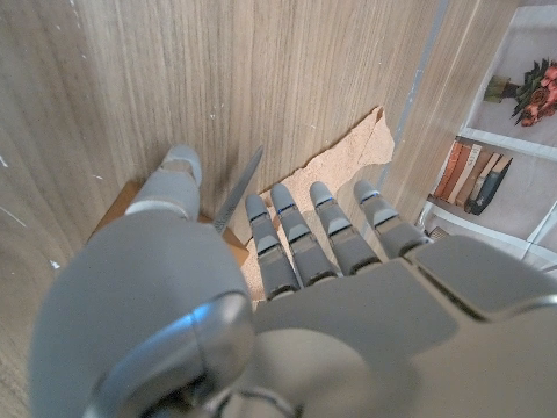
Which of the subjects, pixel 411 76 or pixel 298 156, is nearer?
pixel 298 156

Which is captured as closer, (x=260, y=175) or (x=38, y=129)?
(x=38, y=129)

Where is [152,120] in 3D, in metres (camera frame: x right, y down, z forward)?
(-0.079, -0.051, 0.166)

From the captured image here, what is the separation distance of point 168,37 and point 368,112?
0.228 m

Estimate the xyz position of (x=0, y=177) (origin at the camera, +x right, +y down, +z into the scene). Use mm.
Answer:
(-140, -15, 135)

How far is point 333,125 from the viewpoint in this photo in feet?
0.903

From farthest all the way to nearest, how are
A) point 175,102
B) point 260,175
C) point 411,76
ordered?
point 411,76, point 260,175, point 175,102

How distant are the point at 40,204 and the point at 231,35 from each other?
147mm

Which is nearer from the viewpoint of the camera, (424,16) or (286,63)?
(286,63)

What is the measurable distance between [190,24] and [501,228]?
2.075 feet

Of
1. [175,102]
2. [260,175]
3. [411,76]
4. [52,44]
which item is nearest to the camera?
[52,44]

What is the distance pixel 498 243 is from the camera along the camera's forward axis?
523mm

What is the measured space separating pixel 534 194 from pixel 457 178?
12.9 cm

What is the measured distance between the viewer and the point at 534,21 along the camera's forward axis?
1.359 ft

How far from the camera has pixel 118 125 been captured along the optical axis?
156 mm

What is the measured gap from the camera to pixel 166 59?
15.6cm

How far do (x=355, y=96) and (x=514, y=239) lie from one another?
0.481 meters

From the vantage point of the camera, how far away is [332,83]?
246 mm

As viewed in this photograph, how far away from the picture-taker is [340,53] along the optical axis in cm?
23.5

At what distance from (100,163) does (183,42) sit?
8.3 centimetres

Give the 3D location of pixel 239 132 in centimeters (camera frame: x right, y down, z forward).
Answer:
(-3.1, -5.6, 20.8)

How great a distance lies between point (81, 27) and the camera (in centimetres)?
12.9

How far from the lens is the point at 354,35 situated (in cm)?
23.6
